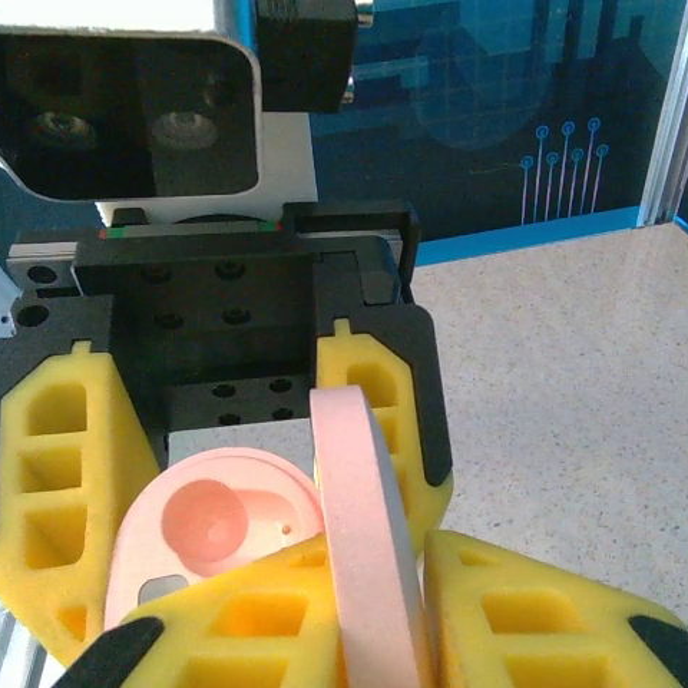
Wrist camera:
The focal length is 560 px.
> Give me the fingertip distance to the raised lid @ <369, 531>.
2.8 cm
